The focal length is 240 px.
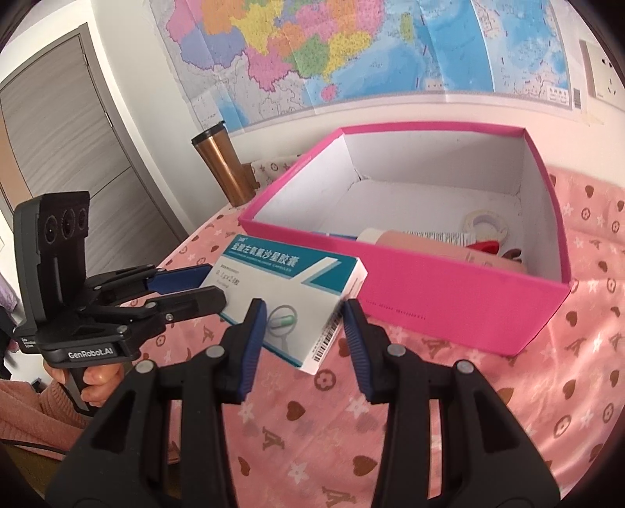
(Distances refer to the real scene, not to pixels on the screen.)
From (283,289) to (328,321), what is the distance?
3.5 centimetres

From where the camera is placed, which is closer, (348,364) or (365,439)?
(365,439)

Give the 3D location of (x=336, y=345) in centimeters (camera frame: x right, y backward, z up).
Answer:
(3.2, -21.3, -9.5)

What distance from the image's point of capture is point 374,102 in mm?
326

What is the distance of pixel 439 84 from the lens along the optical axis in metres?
0.239

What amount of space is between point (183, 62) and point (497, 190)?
80.7 centimetres

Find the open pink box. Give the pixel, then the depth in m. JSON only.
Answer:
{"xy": [430, 309], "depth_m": 0.155}

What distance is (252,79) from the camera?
0.426 meters

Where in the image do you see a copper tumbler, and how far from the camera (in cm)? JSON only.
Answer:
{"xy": [223, 168], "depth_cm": 49.1}

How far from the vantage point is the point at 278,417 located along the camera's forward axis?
0.171 metres

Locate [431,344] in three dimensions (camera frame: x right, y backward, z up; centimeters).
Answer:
(11.2, -17.6, -8.7)

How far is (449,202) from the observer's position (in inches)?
11.33

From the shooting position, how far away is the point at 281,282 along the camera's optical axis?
0.452ft

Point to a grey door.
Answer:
(59,156)

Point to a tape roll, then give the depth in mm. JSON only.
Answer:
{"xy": [486, 225], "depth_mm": 232}

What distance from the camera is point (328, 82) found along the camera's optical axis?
0.344 meters

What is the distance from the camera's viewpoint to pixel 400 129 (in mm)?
296

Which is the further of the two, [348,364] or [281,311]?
[348,364]

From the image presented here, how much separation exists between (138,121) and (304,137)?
3.657 ft

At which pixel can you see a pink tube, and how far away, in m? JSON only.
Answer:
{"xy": [426, 244], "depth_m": 0.193}

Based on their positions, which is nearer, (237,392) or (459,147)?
(237,392)

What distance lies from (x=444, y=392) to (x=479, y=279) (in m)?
0.076
